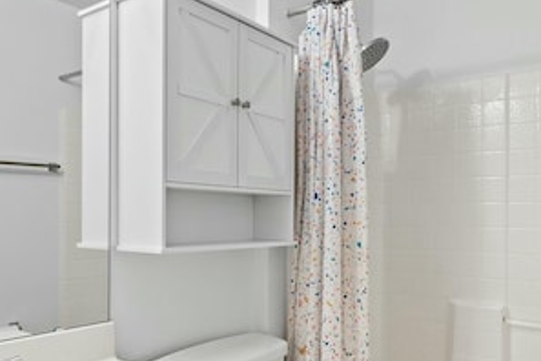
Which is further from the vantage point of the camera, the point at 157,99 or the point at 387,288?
the point at 387,288

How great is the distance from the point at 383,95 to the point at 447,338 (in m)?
1.22

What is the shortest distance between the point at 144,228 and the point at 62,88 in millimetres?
423

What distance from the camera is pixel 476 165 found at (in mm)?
2262

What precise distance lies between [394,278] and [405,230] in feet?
0.78

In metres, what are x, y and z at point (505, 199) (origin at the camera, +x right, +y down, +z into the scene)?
(1.02, 0.09, 2.17)

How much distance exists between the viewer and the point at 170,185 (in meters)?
1.39

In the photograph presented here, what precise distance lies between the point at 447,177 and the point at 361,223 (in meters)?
0.72

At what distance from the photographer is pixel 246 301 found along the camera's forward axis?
1874 mm

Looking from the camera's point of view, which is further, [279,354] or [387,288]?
[387,288]

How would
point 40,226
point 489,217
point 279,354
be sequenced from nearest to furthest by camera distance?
1. point 40,226
2. point 279,354
3. point 489,217

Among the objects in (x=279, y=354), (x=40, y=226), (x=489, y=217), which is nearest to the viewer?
(x=40, y=226)

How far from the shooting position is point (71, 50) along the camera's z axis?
1456 millimetres

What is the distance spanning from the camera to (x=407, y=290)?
7.91 feet

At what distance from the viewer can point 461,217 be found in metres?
2.28

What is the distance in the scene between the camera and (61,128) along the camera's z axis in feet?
4.62

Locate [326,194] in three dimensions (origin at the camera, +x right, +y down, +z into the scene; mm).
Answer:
(202, 53, 1785)

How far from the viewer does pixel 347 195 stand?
1.87 m

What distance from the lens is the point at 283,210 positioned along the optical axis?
5.92 ft

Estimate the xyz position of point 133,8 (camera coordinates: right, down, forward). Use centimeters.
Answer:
(-36, -46, 149)

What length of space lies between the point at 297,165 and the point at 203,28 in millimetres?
606

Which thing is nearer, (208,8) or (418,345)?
(208,8)

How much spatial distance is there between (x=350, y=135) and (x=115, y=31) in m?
0.84
